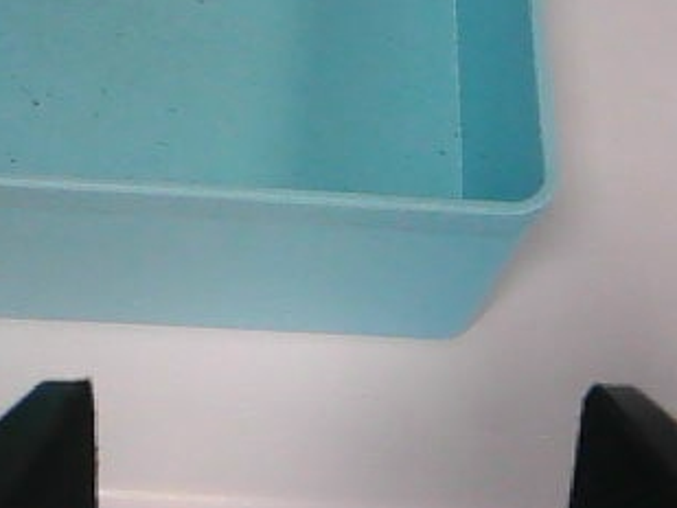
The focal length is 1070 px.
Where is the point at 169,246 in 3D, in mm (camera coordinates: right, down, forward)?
(-50, -2, 318)

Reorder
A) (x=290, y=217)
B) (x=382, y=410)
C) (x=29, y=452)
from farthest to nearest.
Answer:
(x=382, y=410)
(x=290, y=217)
(x=29, y=452)

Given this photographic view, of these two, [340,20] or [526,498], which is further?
[340,20]

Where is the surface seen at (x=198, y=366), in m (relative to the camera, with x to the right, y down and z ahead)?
(-0.049, 0.039, 0.374)

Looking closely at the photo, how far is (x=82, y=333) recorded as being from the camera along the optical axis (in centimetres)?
37.8

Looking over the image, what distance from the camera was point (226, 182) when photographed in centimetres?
40.6

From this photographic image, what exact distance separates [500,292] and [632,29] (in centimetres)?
14.5

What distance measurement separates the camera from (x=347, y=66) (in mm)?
435

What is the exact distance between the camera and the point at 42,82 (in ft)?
1.40

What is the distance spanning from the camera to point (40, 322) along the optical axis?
1.247ft

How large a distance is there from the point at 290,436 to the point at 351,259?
3.00 inches

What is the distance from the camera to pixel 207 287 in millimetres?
346

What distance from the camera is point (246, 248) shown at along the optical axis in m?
0.32

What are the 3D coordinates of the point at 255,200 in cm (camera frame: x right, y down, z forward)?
(-2.3, -1.5, 29.0)

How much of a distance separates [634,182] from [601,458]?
0.33 metres

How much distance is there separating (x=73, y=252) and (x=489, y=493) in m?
0.15

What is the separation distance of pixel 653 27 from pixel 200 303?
238 mm

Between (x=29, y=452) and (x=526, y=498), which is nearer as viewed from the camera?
(x=29, y=452)

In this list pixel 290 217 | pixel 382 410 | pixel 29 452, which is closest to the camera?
pixel 29 452

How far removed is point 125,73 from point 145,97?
0.01 m

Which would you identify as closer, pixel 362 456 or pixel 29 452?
pixel 29 452

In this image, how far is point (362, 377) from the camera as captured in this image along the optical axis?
0.37m

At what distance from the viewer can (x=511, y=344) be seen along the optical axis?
38.3cm
